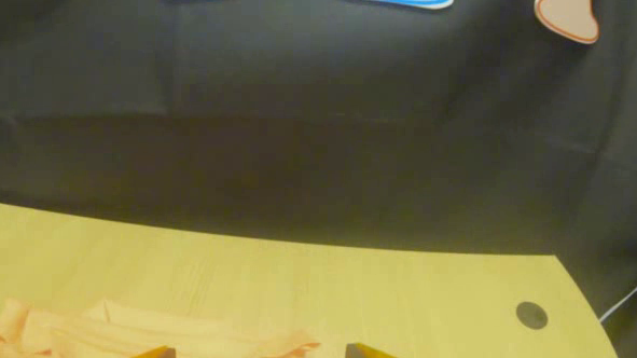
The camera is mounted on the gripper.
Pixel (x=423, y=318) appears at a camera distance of 14 in.
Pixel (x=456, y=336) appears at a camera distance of 13 in.
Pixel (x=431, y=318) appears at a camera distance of 14 in.
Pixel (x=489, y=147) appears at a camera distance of 17 in.
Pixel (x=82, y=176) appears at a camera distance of 16 in.
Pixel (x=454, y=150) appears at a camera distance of 17 in.
